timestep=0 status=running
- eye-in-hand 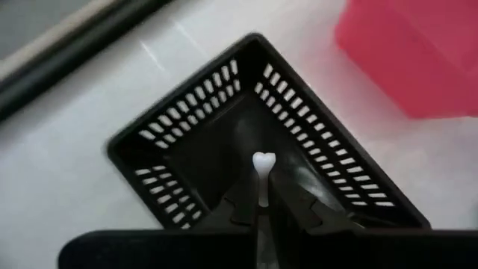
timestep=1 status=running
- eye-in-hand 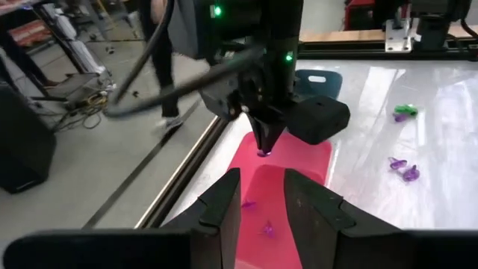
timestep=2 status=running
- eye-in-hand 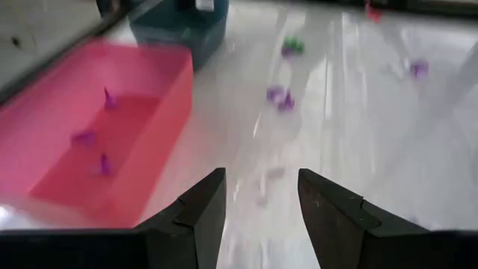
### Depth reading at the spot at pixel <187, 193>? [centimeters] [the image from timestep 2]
7.9

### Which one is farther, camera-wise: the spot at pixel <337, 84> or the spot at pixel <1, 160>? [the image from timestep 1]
spot at pixel <1, 160>

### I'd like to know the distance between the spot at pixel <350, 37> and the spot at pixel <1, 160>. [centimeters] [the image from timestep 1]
219.1

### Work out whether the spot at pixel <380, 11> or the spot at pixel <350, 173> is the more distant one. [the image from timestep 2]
spot at pixel <380, 11>

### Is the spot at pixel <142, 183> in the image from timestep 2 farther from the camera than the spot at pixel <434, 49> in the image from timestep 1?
no

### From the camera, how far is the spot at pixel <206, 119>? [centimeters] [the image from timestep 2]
28.4

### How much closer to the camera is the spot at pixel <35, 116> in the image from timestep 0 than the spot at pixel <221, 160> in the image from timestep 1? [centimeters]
24.7

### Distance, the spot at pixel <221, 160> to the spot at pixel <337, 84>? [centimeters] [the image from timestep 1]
25.8

